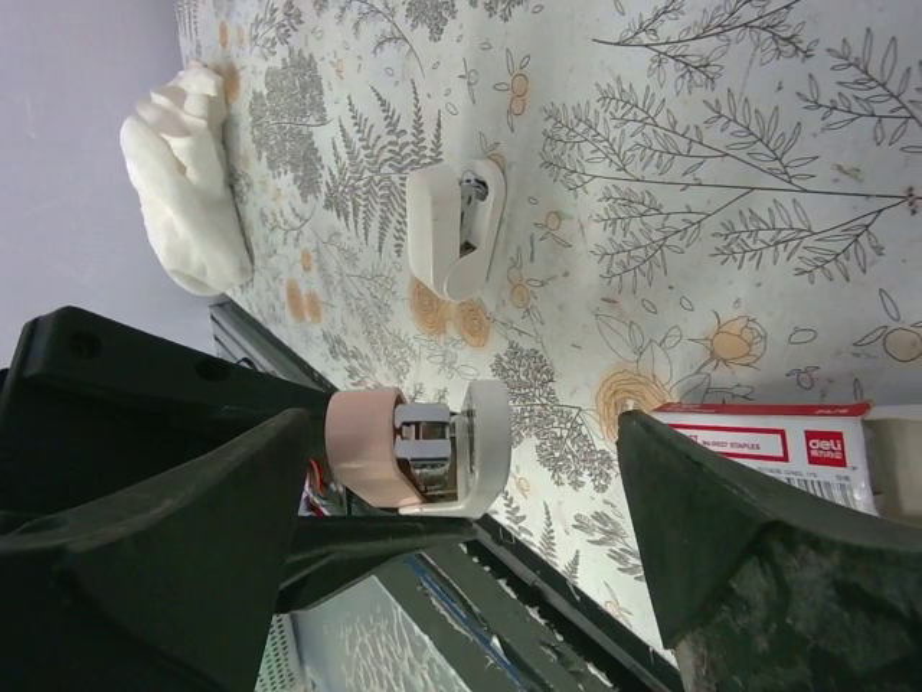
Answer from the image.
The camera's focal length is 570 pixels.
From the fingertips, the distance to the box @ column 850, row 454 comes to 0.104 m.
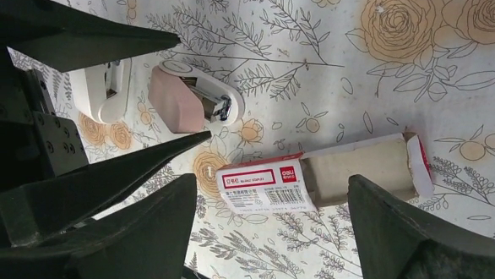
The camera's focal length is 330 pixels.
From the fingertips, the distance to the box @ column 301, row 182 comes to 0.056 m.
